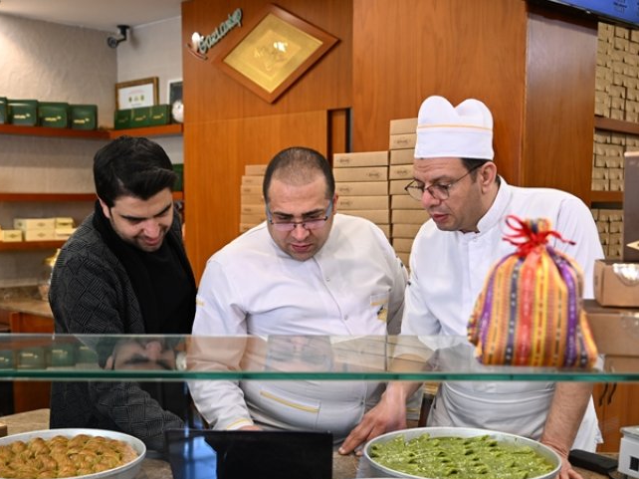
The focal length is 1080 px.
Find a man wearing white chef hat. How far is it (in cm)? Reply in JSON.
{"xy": [464, 276], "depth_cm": 279.9}
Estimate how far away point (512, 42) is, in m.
3.57
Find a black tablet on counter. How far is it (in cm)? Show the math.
Position in the image: (247, 462)
Endpoints: (169, 464), (330, 459)
Apparent size = √((330 − 169)² + (464 − 459)²) = 161 px
Actual size ≈ 26.2 cm
Distance = focal length × actual size ÷ apparent size = 1080 × 26.2 ÷ 161 = 175.8 cm
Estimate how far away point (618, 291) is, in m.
1.50
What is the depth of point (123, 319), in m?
2.76
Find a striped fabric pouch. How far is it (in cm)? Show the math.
Position in the image: (532, 305)
Endpoints: (529, 221), (536, 366)
Apparent size = √((536 − 529)² + (366 − 221)²) = 145 px
Actual size ≈ 19.4 cm
Distance = focal length × actual size ÷ apparent size = 1080 × 19.4 ÷ 145 = 144.5 cm
